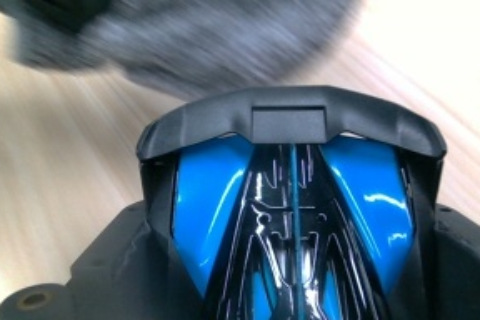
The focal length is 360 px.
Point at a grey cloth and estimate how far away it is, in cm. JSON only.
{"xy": [195, 49], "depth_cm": 14.6}
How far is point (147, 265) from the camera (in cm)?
7.8
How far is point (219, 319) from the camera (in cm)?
7.4
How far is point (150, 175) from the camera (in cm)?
8.0
